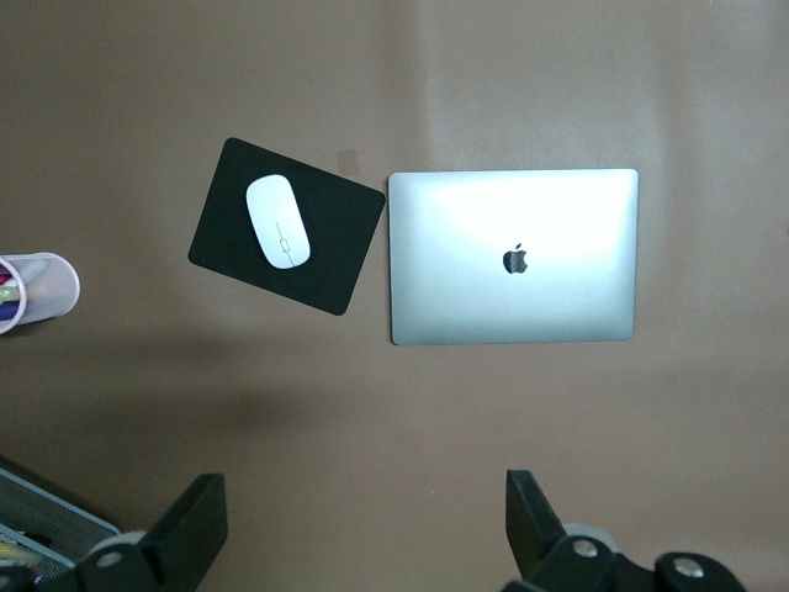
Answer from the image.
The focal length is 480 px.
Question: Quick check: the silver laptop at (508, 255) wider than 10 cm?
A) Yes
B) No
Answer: A

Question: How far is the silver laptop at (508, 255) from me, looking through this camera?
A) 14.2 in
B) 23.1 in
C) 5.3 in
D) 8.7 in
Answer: B

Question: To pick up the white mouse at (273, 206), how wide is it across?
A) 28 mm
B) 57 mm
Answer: B

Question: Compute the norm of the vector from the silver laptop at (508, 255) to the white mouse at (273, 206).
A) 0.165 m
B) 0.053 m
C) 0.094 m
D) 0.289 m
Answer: D

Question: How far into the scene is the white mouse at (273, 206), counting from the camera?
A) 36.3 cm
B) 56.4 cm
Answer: B

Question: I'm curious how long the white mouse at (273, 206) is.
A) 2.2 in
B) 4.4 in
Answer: B

